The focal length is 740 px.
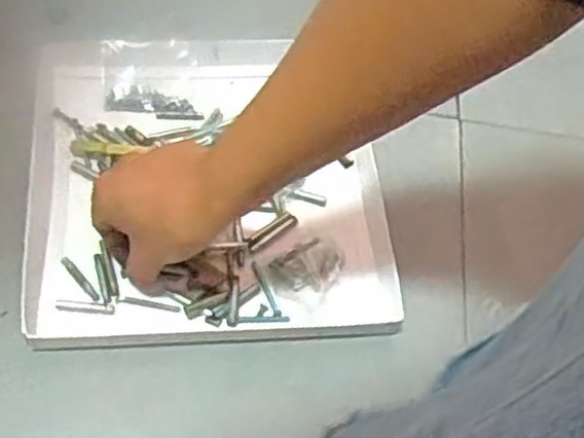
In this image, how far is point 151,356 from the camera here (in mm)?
441

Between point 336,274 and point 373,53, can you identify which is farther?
point 336,274

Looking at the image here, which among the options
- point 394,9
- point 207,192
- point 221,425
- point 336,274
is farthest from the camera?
point 336,274

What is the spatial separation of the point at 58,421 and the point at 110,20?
0.397 metres

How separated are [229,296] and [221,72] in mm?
184

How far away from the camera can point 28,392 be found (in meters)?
0.419

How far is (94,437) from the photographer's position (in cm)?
41.3

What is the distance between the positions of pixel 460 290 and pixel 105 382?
0.227 meters

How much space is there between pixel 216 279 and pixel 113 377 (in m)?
0.087

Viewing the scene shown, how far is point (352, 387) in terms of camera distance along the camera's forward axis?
1.464ft

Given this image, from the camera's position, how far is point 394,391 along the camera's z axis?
0.444m

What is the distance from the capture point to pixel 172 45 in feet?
1.759

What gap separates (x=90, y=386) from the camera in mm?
427

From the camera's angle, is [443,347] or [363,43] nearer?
[363,43]

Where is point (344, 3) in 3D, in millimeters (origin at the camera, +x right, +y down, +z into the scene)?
(21, -84, 290)

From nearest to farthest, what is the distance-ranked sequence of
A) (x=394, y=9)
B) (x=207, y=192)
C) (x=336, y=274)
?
1. (x=394, y=9)
2. (x=207, y=192)
3. (x=336, y=274)

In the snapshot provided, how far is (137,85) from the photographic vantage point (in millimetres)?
538

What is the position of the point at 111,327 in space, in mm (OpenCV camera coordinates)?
(-109, 65, 442)

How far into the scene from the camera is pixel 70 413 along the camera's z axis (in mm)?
417

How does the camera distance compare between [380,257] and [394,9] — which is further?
[380,257]

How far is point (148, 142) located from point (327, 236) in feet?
0.462

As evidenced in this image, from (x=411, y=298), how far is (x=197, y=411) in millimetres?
152

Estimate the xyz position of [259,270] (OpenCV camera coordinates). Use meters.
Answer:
(-0.021, 0.033, 0.476)
